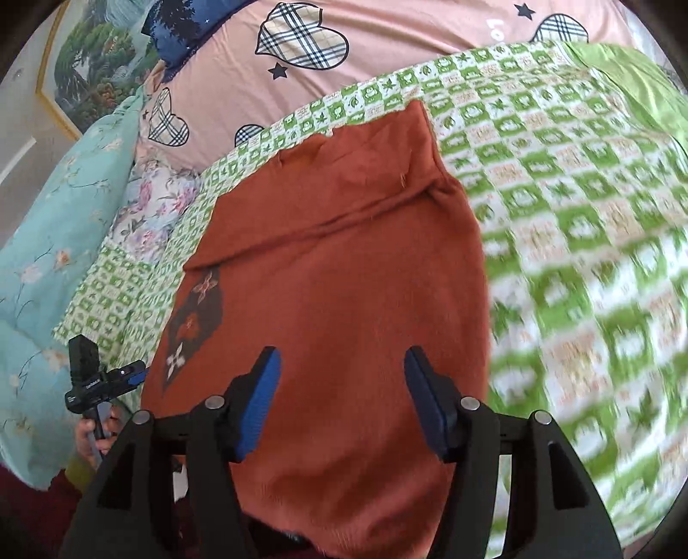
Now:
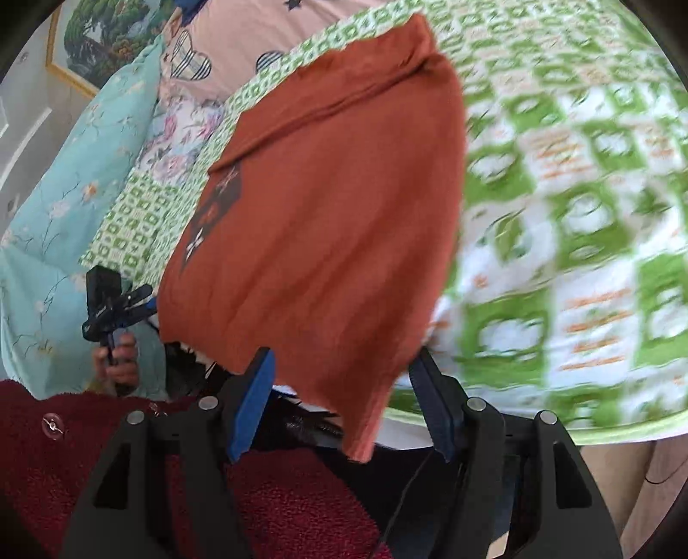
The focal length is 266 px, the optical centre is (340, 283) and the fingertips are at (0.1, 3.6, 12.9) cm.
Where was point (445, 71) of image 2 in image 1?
[459, 206]
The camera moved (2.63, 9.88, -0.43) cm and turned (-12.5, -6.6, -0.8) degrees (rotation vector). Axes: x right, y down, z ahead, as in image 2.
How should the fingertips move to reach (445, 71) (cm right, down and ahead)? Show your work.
In image 1: (459, 206)
Lens distortion: too large to triangulate
Depth by eye ≈ 17.4 cm
Right of the camera ≈ 9.8 cm
Down from the camera ≈ -19.9 cm
From the fingertips = (right, down, depth) − fingertips = (9.8, -19.9, 17.4) − (0.1, 3.6, 12.9) = (9.7, -23.5, 4.5) cm
Would closing now pinch that exact spot? no
